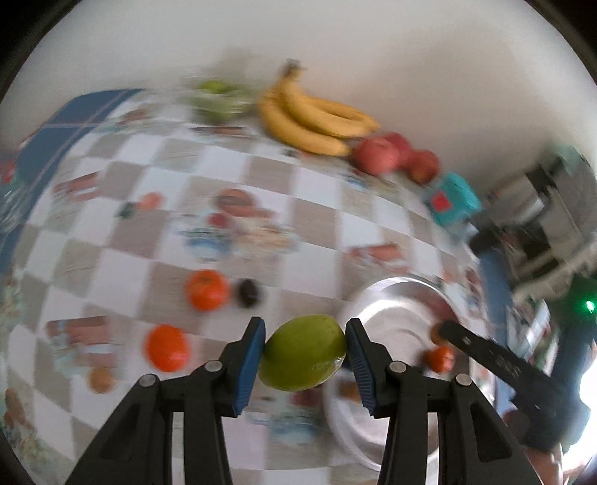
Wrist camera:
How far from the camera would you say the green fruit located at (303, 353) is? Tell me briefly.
That's 106 mm.
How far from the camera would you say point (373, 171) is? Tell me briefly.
That's 359 mm.
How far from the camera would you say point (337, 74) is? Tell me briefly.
That's 327 mm.
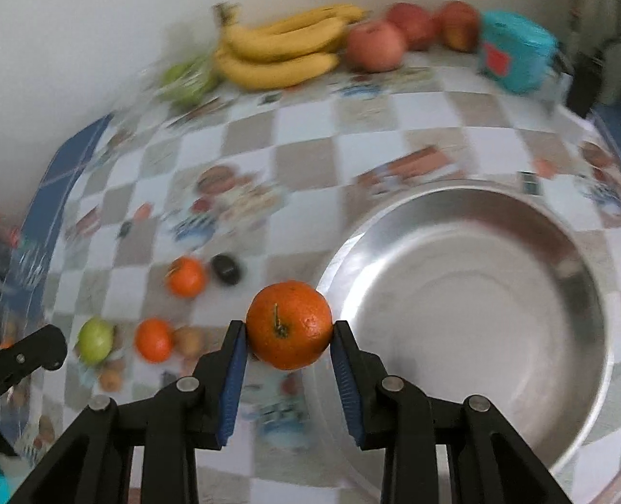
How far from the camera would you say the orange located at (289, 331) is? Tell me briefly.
That's 108 mm.
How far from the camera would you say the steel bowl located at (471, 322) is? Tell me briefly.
That's 190 mm.
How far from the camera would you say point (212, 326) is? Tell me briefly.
That's 236 mm.
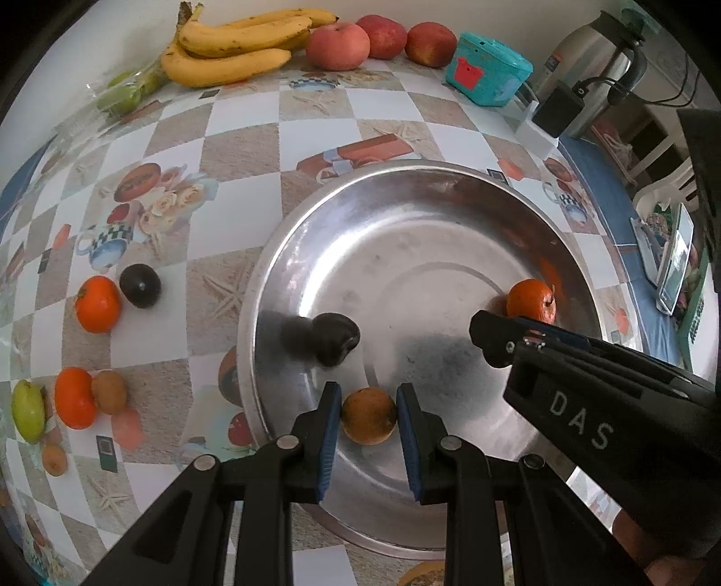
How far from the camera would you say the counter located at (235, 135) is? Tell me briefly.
That's 177 mm.
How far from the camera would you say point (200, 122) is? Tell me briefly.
That's 176 mm.
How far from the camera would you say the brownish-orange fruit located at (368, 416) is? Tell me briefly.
That's 111 mm.
